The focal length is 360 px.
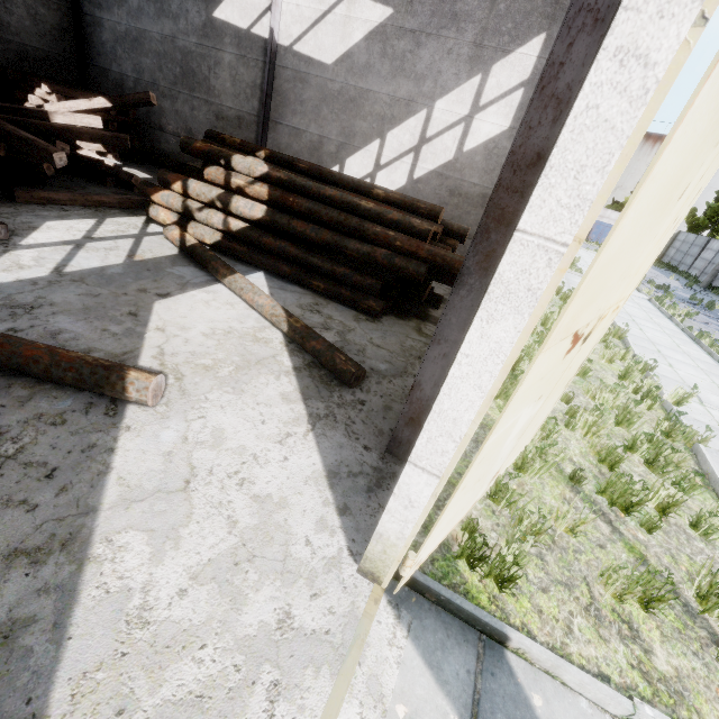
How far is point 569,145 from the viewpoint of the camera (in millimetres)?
1239

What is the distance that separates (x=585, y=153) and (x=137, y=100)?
11.1 meters

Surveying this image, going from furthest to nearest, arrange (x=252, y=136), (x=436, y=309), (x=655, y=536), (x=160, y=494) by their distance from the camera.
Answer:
1. (x=252, y=136)
2. (x=436, y=309)
3. (x=655, y=536)
4. (x=160, y=494)

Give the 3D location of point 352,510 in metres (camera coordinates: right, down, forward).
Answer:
(-0.06, 1.29, 3.08)

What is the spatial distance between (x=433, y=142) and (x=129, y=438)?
9.79m

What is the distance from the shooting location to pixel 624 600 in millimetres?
3146

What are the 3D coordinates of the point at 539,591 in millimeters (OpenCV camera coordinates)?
(1510, 1942, 3010)

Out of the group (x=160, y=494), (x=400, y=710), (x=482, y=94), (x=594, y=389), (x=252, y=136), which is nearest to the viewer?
(x=400, y=710)

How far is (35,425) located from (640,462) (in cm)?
704

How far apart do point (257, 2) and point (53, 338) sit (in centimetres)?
1120

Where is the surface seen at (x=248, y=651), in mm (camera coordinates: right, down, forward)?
(-647, 1704, 2102)

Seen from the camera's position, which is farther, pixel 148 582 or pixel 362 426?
pixel 362 426

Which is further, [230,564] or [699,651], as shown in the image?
[699,651]

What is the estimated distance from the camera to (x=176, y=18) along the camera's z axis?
10859mm

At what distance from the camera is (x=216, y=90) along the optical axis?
442 inches

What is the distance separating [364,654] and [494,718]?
883 millimetres

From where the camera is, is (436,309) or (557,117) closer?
(557,117)

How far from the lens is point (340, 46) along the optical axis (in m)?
9.43

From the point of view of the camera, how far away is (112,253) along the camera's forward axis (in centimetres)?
611

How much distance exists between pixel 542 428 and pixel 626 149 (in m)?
4.32

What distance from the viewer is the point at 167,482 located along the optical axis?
286 cm

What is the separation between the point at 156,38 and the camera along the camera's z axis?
11359 mm

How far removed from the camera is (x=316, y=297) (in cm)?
679
